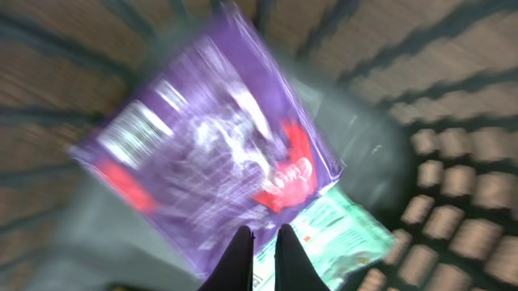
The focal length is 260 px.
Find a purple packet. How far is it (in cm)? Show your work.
Position in the image: (209, 153)
Edges: (147, 218), (289, 85)
Apparent size = sqrt((289 - 147)**2 + (218 - 85)**2) = 195 px
Physical size ~ 11.1 cm
Distance = focal length * physical size / apparent size = 260 * 11.1 / 195 = 14.8 cm
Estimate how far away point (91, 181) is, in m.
0.197
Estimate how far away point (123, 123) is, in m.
0.145
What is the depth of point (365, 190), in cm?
21.9
